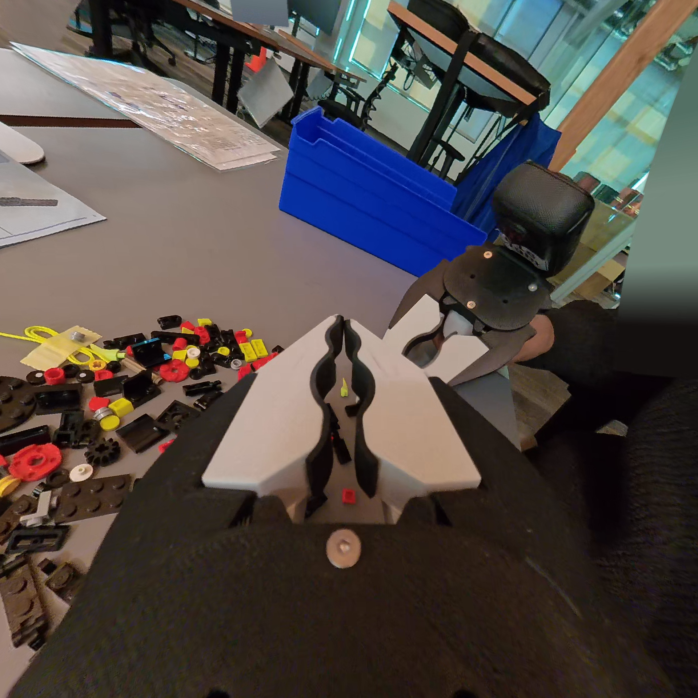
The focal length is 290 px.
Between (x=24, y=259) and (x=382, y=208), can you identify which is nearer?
(x=24, y=259)

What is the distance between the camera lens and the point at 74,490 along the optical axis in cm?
12.9

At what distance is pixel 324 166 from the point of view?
1.163 feet

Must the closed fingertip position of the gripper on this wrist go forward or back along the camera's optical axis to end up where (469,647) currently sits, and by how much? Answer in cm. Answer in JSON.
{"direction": "back", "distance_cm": 11.2}

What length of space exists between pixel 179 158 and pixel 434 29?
1.408 meters

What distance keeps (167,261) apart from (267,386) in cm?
22.2

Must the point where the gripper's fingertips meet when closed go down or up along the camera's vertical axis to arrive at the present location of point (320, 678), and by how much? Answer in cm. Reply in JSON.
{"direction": "down", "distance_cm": 5.7}

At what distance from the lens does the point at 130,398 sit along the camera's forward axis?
164 millimetres

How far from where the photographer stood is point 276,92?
8.366ft

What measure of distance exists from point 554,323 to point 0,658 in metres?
0.429

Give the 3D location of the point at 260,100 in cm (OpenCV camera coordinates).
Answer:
(-78.5, -220.2, 259.5)

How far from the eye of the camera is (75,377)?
0.530 feet

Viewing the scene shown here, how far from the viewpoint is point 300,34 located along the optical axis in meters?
4.832

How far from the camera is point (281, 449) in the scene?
0.072m

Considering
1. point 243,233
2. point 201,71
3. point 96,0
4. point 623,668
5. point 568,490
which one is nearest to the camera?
point 623,668

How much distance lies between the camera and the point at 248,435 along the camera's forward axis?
0.246 feet

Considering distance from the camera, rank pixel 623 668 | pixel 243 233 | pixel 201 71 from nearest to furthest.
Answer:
1. pixel 623 668
2. pixel 243 233
3. pixel 201 71

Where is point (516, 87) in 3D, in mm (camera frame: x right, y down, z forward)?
(677, -1059, 1185)

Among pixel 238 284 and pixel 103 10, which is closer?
pixel 238 284

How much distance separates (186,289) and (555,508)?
26.3cm

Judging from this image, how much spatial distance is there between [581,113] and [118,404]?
9.706 ft

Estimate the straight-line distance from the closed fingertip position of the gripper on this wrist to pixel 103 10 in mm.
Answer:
2575

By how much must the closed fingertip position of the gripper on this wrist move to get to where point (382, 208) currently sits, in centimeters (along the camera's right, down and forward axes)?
(4.4, -17.0, 23.2)

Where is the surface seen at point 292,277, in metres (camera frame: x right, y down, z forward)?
(-0.061, -0.077, 0.314)

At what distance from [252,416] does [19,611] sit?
118 mm

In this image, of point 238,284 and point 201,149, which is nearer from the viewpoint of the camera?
point 238,284

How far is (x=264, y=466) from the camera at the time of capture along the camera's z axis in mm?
67
